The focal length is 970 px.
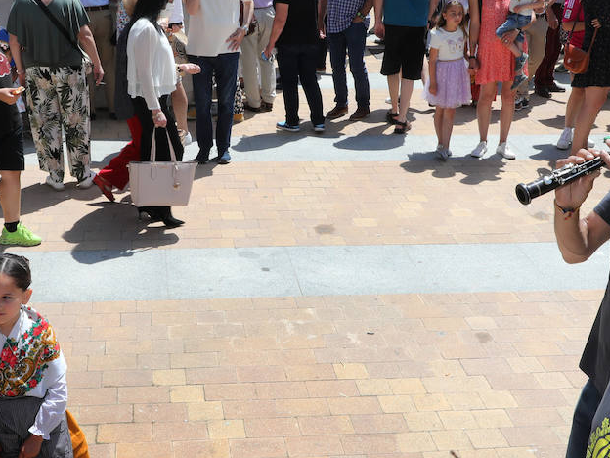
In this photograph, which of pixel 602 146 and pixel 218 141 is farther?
pixel 218 141

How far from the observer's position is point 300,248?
7.25 metres

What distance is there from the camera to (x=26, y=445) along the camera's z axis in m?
3.67

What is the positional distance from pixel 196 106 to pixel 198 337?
12.9ft

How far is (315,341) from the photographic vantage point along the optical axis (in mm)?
5880

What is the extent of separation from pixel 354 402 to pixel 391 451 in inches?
18.7

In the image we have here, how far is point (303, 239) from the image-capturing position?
292 inches

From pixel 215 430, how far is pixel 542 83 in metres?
8.20

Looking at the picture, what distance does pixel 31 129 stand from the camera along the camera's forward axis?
8.17m

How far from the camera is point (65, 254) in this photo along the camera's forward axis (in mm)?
6972

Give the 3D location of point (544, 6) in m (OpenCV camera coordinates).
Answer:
(2.26, -2.12, 9.66)

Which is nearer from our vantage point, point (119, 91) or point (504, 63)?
point (119, 91)

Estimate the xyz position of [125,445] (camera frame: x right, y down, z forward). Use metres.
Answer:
(-0.89, 1.07, 4.73)

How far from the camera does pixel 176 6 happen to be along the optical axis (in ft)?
32.4

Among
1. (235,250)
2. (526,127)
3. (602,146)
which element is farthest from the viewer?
(526,127)

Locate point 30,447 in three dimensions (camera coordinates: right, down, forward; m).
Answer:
(-1.06, 0.85, 3.67)

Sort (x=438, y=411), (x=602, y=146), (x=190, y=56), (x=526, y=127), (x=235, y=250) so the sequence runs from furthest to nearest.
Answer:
1. (x=526, y=127)
2. (x=190, y=56)
3. (x=235, y=250)
4. (x=438, y=411)
5. (x=602, y=146)

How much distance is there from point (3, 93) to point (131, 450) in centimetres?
315

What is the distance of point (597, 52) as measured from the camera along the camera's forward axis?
9004 millimetres

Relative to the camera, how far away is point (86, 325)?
5.92m

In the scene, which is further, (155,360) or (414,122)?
(414,122)

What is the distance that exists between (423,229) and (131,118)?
243 cm

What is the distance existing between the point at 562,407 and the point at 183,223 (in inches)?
134
